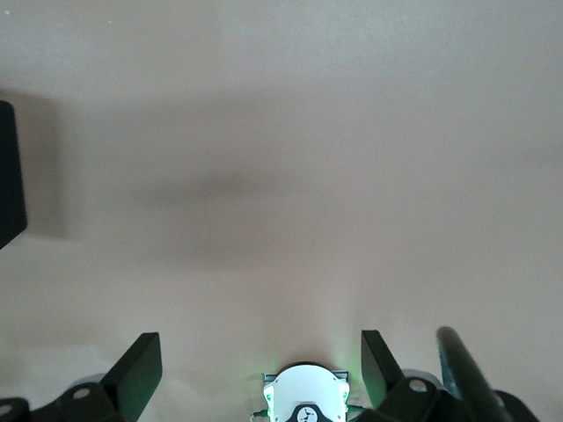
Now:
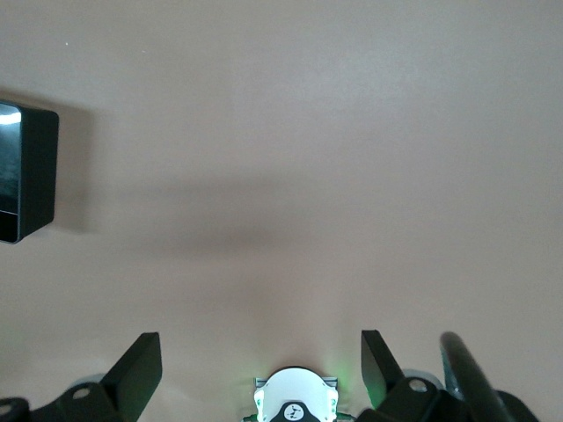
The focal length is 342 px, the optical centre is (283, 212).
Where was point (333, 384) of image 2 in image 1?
[344, 376]
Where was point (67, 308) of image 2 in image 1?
[56, 314]
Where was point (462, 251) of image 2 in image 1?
[485, 245]
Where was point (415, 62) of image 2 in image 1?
[449, 31]
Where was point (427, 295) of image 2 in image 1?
[443, 291]
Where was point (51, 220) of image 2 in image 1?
[25, 226]
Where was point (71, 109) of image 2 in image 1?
[27, 98]
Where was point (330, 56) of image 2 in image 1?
[344, 25]
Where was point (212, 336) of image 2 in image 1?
[216, 336]
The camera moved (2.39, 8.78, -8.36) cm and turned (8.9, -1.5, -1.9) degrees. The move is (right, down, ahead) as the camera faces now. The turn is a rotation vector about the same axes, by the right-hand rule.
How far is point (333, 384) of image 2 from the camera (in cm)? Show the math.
Match in image 1: (344, 376)
Lens distortion: small
Without the rotation = (344, 376) rotated by (-8.9, 1.5, 1.9) degrees = (353, 451)
Shift in y = 451 - 384 = 67 px
Pixels from centre = 451 - 212 = 239 px
Depth = (focal length * move down - pixels from centre * move ahead) / shift = (342 * 8.78 - 239 * (-8.36)) / 67 = (3002.76 - (-1998.04)) / 67 = 5000.8 / 67 = 74.6 cm
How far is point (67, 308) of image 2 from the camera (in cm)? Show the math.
Match in image 1: (56, 314)
Lens distortion: small
Without the rotation = (56, 314) rotated by (-8.9, 1.5, 1.9) degrees = (52, 365)
Shift in y = 365 - 308 = 57 px
Pixels from centre = 365 - 212 = 153 px
Depth = (focal length * move down - pixels from centre * move ahead) / shift = (342 * 8.78 - 153 * (-8.36)) / 57 = (3002.76 - (-1279.08)) / 57 = 4281.84 / 57 = 75.1 cm
